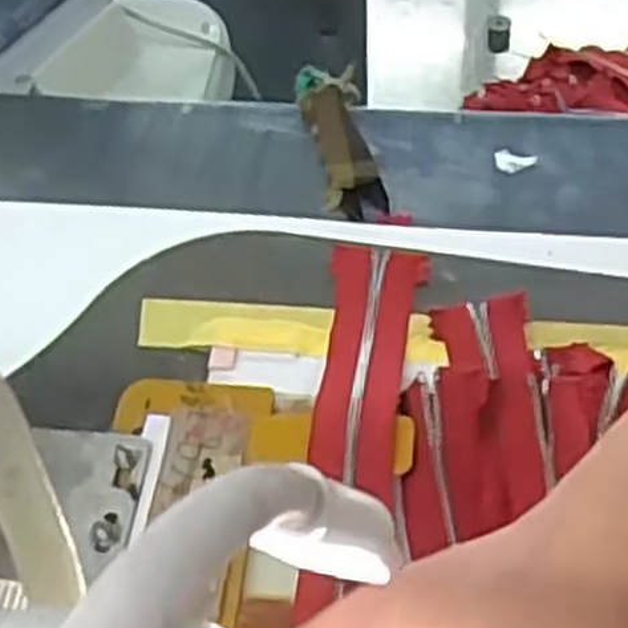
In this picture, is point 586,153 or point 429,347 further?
point 586,153

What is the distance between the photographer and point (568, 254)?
44.8 cm

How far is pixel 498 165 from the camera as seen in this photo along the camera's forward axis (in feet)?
1.610

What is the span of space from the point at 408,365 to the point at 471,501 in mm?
71

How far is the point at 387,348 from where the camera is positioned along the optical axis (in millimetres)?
425

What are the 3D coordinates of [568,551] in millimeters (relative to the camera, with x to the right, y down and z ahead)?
(74, 69, 301)

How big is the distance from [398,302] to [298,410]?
0.068m

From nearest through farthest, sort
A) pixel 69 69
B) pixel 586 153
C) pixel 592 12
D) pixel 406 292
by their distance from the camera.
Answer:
1. pixel 406 292
2. pixel 586 153
3. pixel 69 69
4. pixel 592 12

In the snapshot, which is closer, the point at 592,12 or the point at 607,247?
the point at 607,247

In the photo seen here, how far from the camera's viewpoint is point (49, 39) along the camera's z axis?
717 mm

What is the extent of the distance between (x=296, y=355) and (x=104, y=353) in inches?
3.13

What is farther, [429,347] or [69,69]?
[69,69]

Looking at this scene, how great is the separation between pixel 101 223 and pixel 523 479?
9.34 inches

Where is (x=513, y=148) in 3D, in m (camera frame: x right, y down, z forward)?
(0.096, -0.080, 0.492)

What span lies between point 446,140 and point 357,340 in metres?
0.132

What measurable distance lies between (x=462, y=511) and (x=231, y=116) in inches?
9.84

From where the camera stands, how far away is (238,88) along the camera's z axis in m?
0.789

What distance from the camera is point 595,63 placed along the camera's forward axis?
84.6cm

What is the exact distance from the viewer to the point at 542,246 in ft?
1.490

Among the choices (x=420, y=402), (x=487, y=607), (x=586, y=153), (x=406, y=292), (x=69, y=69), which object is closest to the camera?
(x=487, y=607)

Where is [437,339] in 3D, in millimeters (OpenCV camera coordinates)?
(51, 10, 428)

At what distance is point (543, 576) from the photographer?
29.5 centimetres

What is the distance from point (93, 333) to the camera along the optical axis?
0.443 meters
